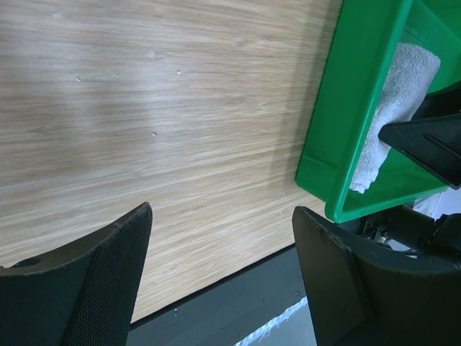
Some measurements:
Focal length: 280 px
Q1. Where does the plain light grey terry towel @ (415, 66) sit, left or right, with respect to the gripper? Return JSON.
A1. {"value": "right"}

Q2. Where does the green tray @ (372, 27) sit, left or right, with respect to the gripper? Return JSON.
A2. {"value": "right"}

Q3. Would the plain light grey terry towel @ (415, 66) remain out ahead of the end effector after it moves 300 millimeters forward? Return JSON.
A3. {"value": false}

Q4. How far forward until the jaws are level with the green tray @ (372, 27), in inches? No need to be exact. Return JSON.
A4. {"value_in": 6}

